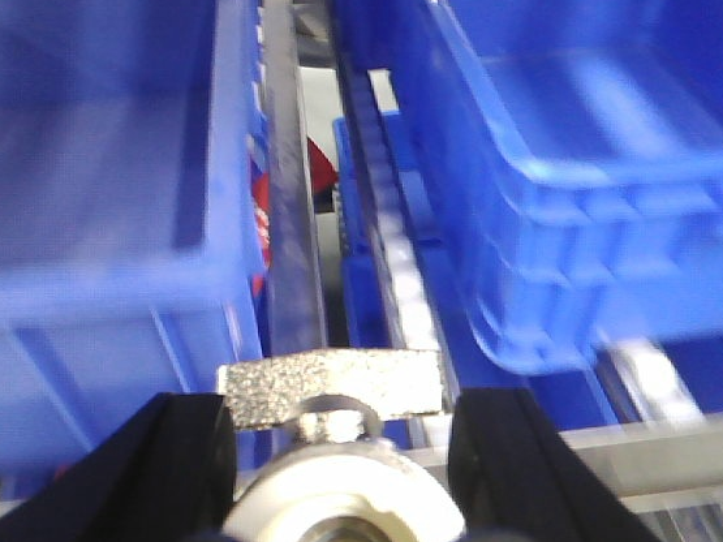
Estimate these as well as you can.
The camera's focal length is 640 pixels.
How far off is the surface at (175, 128) from whoever took this picture?
Answer: 600 millimeters
farther from camera: the surface at (334, 473) or the surface at (366, 37)?
Answer: The surface at (366, 37)
How far from the surface at (434, 198) is the silvery valve near (344, 533)?
Answer: 449 millimeters
I'd like to know which is nearer the camera: the silvery valve near (344, 533) or the surface at (321, 326).
Answer: The silvery valve near (344, 533)
Compare the depth of the surface at (434, 198) and the surface at (244, 1). Which is farther?
Answer: The surface at (434, 198)
From where this photo was taken, how far away is the surface at (593, 323)?
Answer: 404 millimeters
Estimate, in the real 3D scene, the distance from the surface at (244, 1) to the surface at (334, 473).
Answer: 400 millimeters
